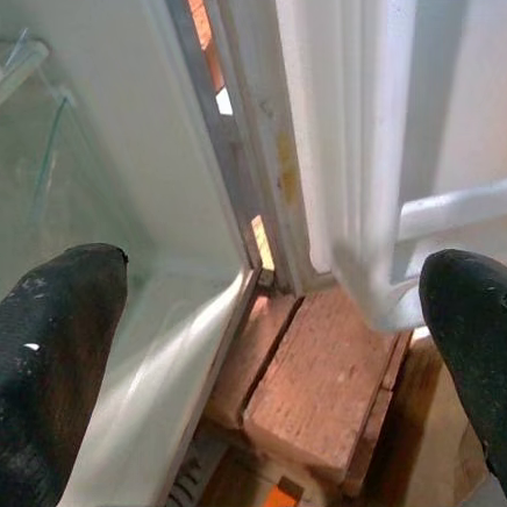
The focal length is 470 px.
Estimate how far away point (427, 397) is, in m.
0.489
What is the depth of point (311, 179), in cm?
27.2
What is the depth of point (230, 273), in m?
0.397
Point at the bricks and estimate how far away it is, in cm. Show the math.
Location: (316, 385)
Edges: (275, 353), (373, 403)
Apparent size = sqrt((373 - 275)^2 + (403 - 353)^2) = 110 px
True size: about 9.0 cm
Distance from the camera = focal length * true size / apparent size = 470 * 9.0 / 110 = 38.5 cm
